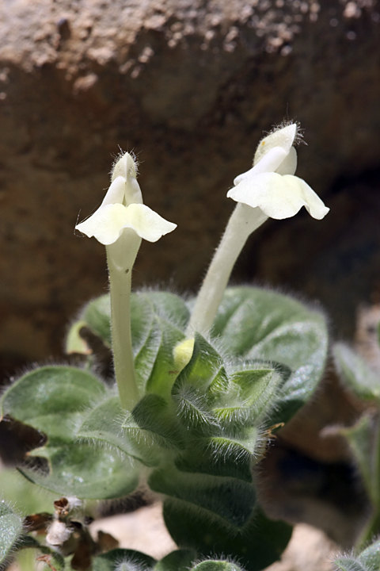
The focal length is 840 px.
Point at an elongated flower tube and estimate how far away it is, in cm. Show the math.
Pixel: (120, 260)
Edge pixels: (125, 153), (125, 408)
Span in pixels = 408 - 153 = 255 px
Actual span ≈ 3.8 cm
Depth = focal length · actual span / span in pixels = 840 · 3.8 / 255 = 12.5 cm
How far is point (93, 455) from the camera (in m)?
0.144
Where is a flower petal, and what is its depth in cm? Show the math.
Pixel: (279, 196)
Edge pixels: (231, 189), (328, 208)
Span in pixels = √((328 - 231)² + (208 - 189)²) = 99 px
Actual span ≈ 1.5 cm
Depth = focal length · actual span / span in pixels = 840 · 1.5 / 99 = 12.7 cm
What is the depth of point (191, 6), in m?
0.185
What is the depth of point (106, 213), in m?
0.119
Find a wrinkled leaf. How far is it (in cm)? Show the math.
Pixel: (208, 494)
Edge pixels: (150, 476), (252, 508)
Span in pixels = √((252 - 150)² + (508 - 476)²) = 107 px
Actual span ≈ 1.8 cm
Depth = focal length · actual span / span in pixels = 840 · 1.8 / 107 = 14.1 cm
